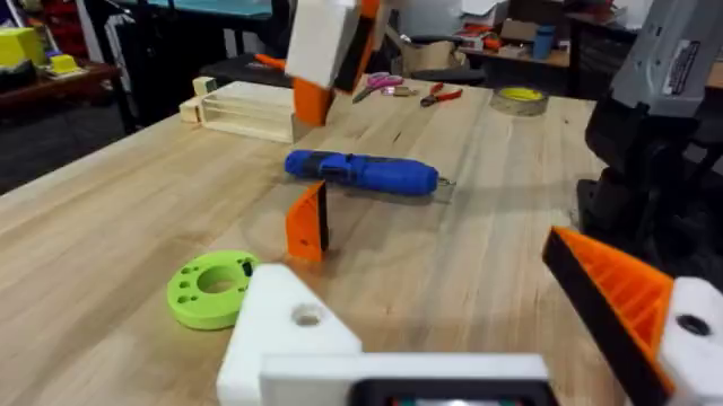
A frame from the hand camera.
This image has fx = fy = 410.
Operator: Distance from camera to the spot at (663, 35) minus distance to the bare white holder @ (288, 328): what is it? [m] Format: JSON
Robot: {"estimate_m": 0.215}
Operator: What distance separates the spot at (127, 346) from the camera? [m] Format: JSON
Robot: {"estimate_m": 0.336}
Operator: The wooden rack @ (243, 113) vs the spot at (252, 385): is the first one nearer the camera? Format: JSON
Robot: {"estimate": false}
